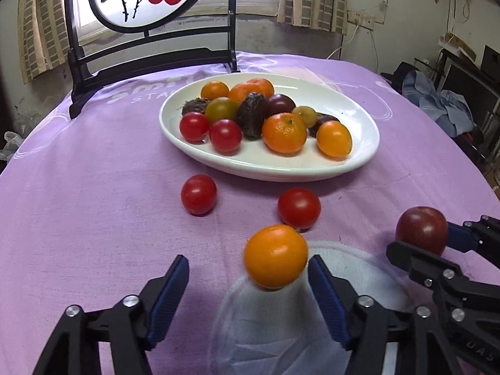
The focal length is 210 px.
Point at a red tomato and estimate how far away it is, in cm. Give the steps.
Pixel: (298, 204)
Edge pixels: (279, 198), (318, 217)
Span in the image = √((318 - 279)² + (217 - 198)²) = 43 px
Actual span ≈ 3.1 cm
Distance = focal length × actual span / span in the image = 210 × 3.1 / 43 = 15.1 cm
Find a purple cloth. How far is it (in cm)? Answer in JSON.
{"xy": [83, 218], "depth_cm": 15.4}
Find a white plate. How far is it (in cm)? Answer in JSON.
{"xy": [319, 100], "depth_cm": 28.4}
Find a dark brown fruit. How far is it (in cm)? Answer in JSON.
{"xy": [250, 117], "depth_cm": 19.2}
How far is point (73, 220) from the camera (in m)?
0.15
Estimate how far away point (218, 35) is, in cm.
76.7
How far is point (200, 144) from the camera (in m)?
0.20
